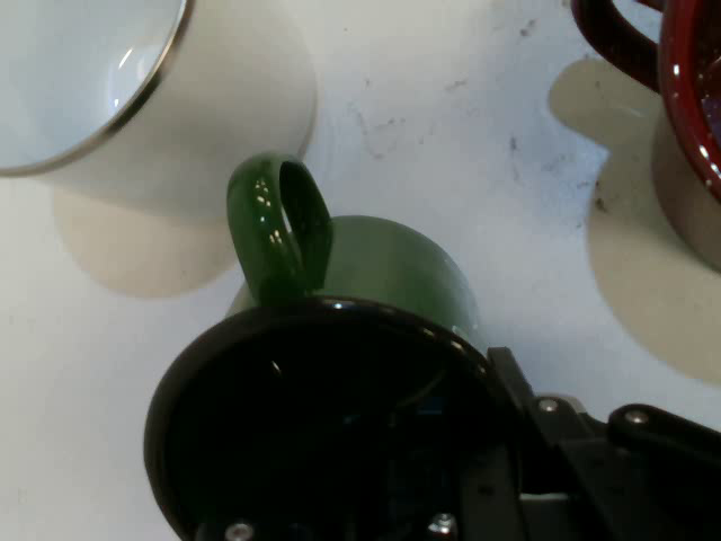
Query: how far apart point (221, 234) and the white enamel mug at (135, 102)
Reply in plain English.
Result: The white enamel mug at (135, 102) lies at a distance from point (221, 234) of about 4.1 inches.
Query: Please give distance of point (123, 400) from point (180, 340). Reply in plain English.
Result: Measured in 3D, the distance from point (123, 400) to point (180, 340) is 1.4 inches.
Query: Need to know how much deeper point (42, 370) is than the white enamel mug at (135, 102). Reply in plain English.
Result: In this image, point (42, 370) is behind the white enamel mug at (135, 102) by roughly 4.8 inches.
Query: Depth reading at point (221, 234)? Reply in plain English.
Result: From where the picture was taken, point (221, 234) is about 10.8 inches away.
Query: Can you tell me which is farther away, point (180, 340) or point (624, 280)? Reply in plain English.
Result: Comparing how far point (180, 340) and point (624, 280) are from the camera, the farther is point (180, 340).
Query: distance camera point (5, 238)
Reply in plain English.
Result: The camera depth at point (5, 238) is 12.2 inches.
